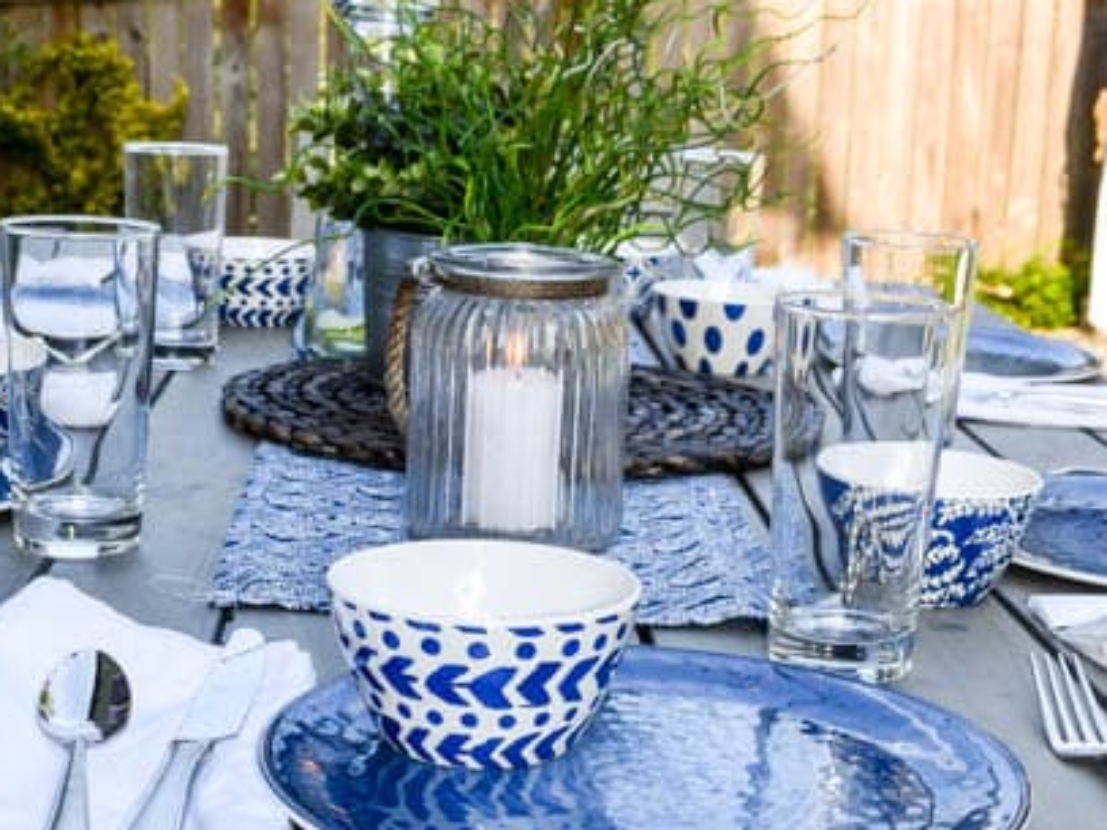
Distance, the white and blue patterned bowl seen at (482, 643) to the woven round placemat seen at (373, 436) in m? 0.62
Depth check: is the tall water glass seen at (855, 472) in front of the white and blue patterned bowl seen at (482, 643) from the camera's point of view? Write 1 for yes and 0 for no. 0
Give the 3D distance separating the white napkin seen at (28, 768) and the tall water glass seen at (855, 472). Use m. 0.37
